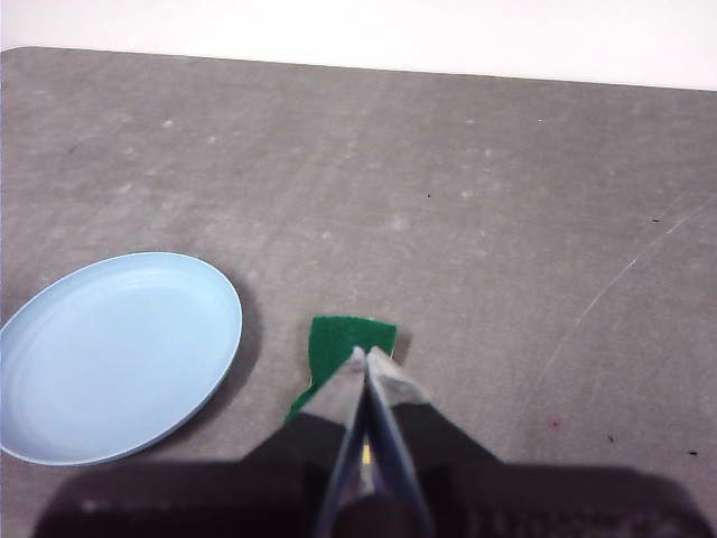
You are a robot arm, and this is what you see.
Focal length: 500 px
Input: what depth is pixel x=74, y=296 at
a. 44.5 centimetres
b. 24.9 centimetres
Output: a
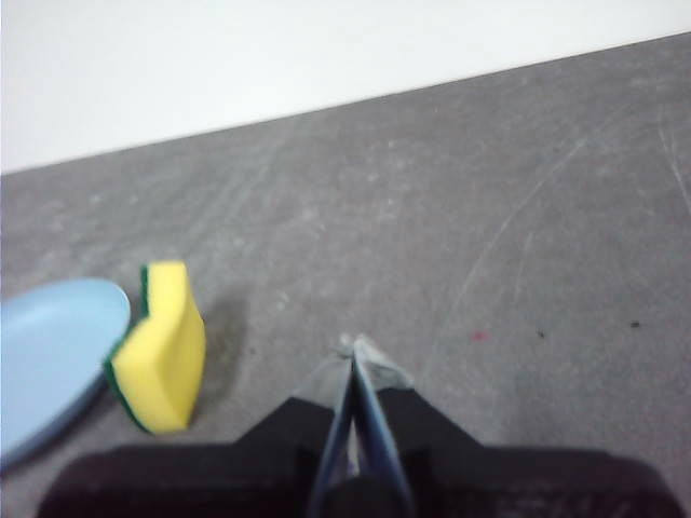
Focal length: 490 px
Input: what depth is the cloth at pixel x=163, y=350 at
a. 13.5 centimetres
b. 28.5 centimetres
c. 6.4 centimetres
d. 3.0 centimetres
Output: b
